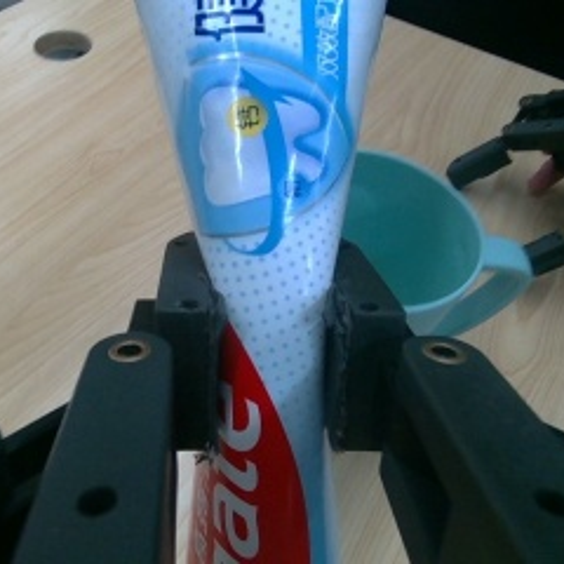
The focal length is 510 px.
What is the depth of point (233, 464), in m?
0.088
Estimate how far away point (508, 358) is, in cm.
28.7
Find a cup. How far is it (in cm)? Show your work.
Location: (421, 252)
Edges: (365, 151), (487, 316)
Span in the image = sqrt((487 - 365)**2 + (316 - 151)**2) = 205 px
Physical span ~ 9.3 cm
Depth = focal length * physical span / span in the image = 510 * 9.3 / 205 = 23.1 cm
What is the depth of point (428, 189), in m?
0.221
